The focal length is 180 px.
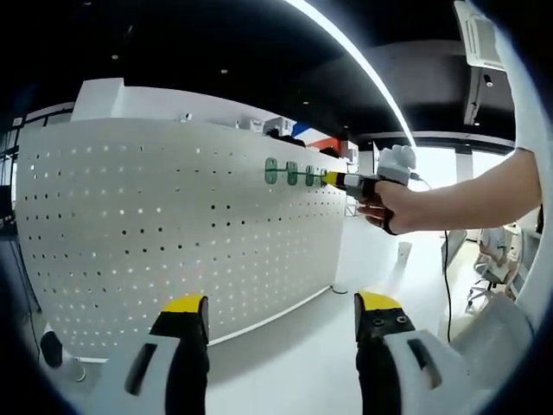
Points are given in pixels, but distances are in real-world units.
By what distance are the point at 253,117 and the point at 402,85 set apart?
108.07 inches

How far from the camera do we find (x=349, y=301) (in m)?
0.427

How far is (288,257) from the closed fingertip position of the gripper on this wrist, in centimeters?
24.4

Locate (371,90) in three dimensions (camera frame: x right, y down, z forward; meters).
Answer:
(1.630, -2.132, 2.402)

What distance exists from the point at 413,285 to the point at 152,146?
74.9 cm

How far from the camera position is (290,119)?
362.4 centimetres

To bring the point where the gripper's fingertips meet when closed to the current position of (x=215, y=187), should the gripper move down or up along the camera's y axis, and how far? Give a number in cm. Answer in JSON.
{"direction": "up", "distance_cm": 8.4}

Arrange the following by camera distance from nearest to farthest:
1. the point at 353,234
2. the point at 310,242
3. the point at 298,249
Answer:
the point at 298,249, the point at 310,242, the point at 353,234

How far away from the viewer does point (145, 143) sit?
169mm

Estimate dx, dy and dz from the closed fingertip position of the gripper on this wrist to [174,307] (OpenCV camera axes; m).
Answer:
(-0.056, 0.003, -0.045)

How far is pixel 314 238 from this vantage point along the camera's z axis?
415 mm

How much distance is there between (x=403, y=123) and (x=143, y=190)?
13.801 feet

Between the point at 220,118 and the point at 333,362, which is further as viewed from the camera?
the point at 220,118

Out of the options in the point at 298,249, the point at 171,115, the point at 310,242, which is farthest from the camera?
the point at 171,115

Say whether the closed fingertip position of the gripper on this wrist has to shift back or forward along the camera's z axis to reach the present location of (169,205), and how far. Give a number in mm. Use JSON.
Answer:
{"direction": "forward", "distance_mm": 80}

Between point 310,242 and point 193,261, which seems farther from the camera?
point 310,242

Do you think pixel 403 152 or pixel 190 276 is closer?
pixel 190 276

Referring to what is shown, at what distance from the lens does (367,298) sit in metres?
0.092

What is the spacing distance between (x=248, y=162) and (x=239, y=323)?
297 millimetres

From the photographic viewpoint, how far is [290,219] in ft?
1.160

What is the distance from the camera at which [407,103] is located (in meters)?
2.469

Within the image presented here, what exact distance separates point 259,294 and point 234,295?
0.057 meters

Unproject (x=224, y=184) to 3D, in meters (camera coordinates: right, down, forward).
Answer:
(-0.080, -0.038, 0.253)

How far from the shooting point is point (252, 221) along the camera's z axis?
29.5 centimetres

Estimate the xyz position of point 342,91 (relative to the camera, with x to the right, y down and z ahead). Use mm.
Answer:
(1104, -2103, 2568)

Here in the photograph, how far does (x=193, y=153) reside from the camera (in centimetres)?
21.5

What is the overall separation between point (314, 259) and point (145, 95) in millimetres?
3004
